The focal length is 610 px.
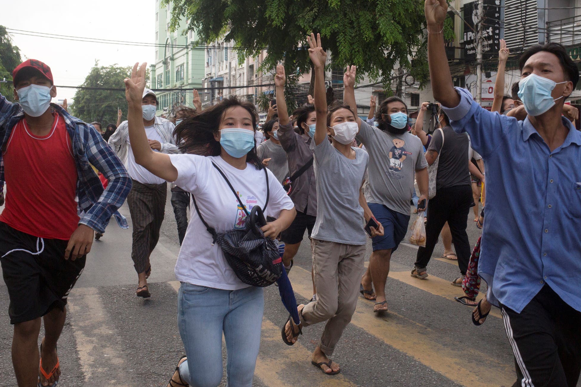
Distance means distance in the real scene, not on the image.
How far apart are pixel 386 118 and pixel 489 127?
9.84ft

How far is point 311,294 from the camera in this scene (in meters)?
6.54

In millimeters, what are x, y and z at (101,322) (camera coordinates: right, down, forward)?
(-1695, 1153, 5612)

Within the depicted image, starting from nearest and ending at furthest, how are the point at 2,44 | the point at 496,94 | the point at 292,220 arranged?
the point at 292,220
the point at 496,94
the point at 2,44

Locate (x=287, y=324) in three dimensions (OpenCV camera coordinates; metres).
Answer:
(-0.02, 0.89, 4.21)

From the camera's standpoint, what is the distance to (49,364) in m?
3.88

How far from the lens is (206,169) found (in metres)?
3.14

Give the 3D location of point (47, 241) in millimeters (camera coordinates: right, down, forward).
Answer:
(-1381, 274, 3542)

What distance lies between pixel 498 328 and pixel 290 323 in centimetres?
222

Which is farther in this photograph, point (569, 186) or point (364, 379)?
point (364, 379)

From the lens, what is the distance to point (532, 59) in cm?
287

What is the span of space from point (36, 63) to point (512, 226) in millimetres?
2835

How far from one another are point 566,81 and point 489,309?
2012 millimetres

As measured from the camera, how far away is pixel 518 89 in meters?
2.83

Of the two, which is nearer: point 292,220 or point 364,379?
point 292,220

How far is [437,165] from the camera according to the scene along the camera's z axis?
670cm

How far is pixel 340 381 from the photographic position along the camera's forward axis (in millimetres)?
4201

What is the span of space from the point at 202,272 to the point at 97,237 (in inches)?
276

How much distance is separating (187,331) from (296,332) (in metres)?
1.28

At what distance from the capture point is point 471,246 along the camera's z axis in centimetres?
930

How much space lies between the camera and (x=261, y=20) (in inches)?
800

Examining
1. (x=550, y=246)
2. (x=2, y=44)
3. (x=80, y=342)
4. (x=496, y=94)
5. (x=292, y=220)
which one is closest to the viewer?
(x=550, y=246)

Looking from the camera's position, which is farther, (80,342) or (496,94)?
(80,342)
